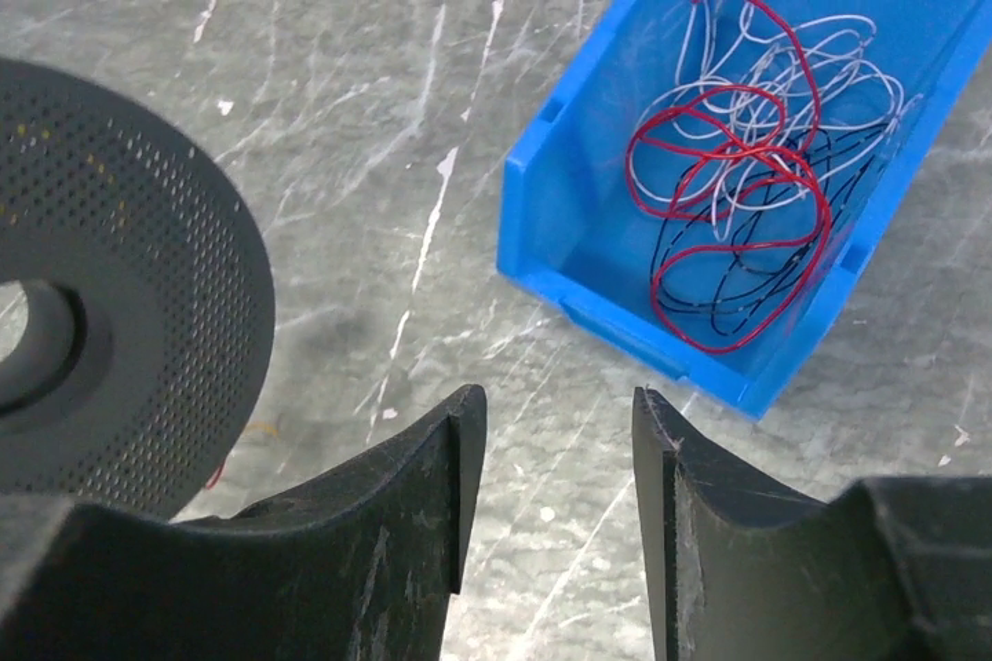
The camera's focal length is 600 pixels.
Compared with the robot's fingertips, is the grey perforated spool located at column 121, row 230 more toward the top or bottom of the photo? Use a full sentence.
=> The grey perforated spool located at column 121, row 230 is nearer the top of the photo than the robot's fingertips.
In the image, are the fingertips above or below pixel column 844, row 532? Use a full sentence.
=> The fingertips appear above pixel column 844, row 532 in the image.
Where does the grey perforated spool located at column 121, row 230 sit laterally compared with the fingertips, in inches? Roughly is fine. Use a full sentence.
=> The arm's lateral step to align the jaws with the grey perforated spool located at column 121, row 230 is 6in to the left.
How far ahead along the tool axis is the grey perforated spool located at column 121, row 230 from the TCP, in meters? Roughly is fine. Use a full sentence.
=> Projected onto the approach axis, the distance from the fingertips to the grey perforated spool located at column 121, row 230 comes to 0.08m.
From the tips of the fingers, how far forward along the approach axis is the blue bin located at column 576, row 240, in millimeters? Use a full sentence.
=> Depth-wise, along the approach, the blue bin located at column 576, row 240 lies in front of the fingers by 189mm.
